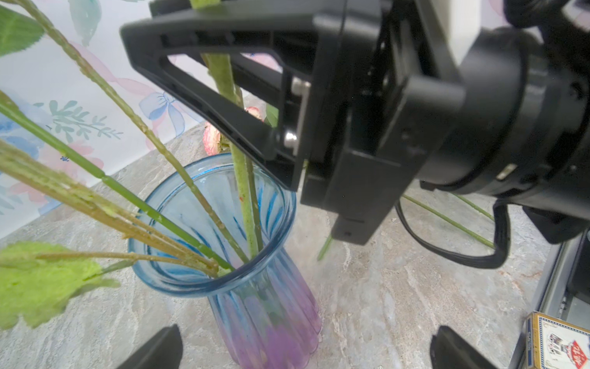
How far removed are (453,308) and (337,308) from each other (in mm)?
139

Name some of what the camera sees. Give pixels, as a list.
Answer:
- stem (236, 153)
- blue vase (273, 327)

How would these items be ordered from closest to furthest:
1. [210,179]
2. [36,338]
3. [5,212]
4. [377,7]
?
[377,7] < [210,179] < [36,338] < [5,212]

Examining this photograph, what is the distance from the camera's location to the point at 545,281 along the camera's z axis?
1.009 ft

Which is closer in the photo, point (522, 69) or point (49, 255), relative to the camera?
point (522, 69)

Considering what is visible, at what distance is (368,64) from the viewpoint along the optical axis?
0.075 meters

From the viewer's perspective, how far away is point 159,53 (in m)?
0.101

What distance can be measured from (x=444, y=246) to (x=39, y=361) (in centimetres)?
54.7

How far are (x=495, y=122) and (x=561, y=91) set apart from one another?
0.023 metres

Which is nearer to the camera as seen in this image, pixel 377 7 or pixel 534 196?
pixel 377 7

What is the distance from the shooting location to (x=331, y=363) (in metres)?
0.286

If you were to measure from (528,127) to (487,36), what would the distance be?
0.032 meters

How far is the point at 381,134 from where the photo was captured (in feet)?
0.237

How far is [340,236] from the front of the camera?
0.359 feet

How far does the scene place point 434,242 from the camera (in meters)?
0.365

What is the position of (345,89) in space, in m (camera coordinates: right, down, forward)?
(0.016, -0.027, 0.079)

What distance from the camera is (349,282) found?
34.4 cm

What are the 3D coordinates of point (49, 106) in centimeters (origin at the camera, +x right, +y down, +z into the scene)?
(-44.7, -13.2, 50.2)
